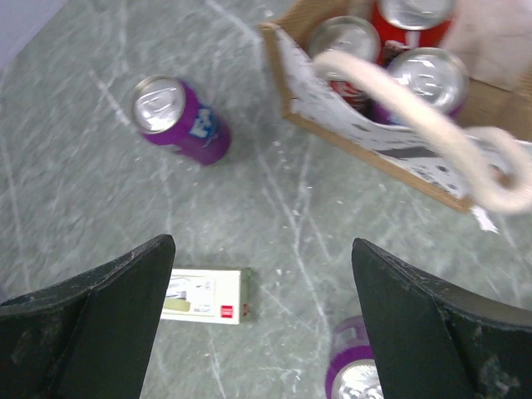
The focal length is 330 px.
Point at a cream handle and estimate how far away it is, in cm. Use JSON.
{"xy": [447, 139], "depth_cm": 11.5}
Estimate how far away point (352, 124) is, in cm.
23.7
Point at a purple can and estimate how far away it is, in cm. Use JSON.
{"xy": [172, 120], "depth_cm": 27.9}
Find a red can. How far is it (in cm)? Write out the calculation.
Location: (407, 24)
Endpoints: (378, 33), (445, 33)
Span in the image = 445 - 378 = 67 px
Actual span ≈ 4.9 cm
Depth = focal length × actual span / span in the image = 330 × 4.9 / 67 = 24.1 cm
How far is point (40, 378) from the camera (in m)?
0.067
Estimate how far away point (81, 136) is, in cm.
43.8
